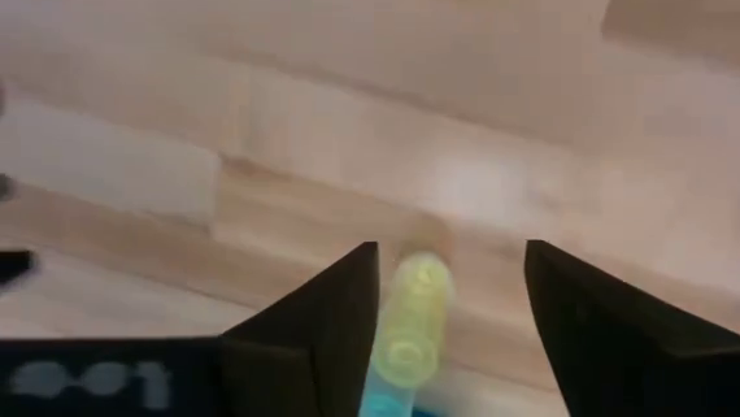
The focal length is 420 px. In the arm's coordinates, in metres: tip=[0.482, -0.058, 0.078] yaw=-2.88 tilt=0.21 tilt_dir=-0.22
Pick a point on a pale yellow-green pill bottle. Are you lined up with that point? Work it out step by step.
Pale yellow-green pill bottle: pixel (408, 347)
Where the gripper would land: (475, 187)
Offset right in the picture ≈ -0.017 m
Offset up in the picture ≈ -0.039 m
Picture right, in the arm's axes = (cos(yaw), sin(yaw)) = (cos(-2.88), sin(-2.88)) = (-0.966, -0.259)
Picture up, in the arm's axes = (-sin(yaw), cos(yaw)) = (0.259, -0.966)
Move = offset right · picture right + offset up · picture up = -0.017 · (-0.966, -0.259) + (-0.039) · (0.259, -0.966) = (0.006, 0.042) m
Goal = tip + move = (0.482, -0.058) + (0.006, 0.042) = (0.488, -0.016) m
Distance to move = √(0.006² + 0.042²) = 0.042 m
Lined up (within 0.02 m)? 0.042 ≥ 0.02, so no
